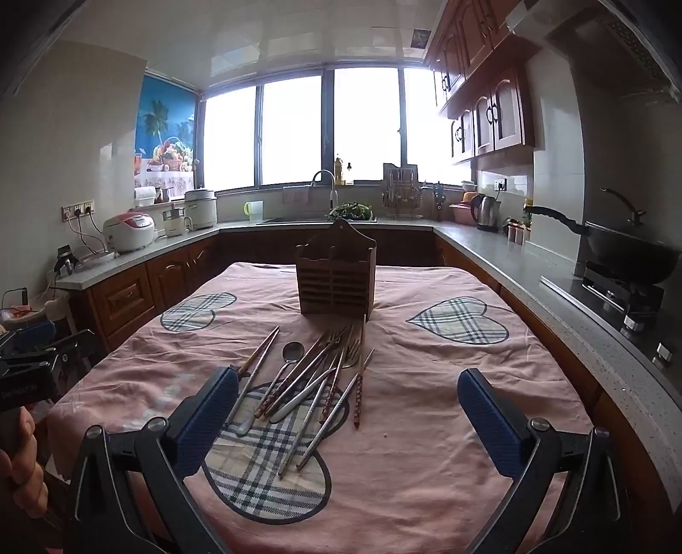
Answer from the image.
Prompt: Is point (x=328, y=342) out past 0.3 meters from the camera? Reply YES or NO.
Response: YES

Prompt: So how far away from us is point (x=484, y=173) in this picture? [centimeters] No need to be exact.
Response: about 179 centimeters

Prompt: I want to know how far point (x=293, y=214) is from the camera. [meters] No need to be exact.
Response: about 2.07 meters

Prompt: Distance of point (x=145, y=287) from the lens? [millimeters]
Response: about 1006 millimeters

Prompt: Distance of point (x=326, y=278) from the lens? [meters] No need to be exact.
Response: about 0.49 meters

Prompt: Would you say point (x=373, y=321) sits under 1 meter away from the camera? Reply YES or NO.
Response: YES

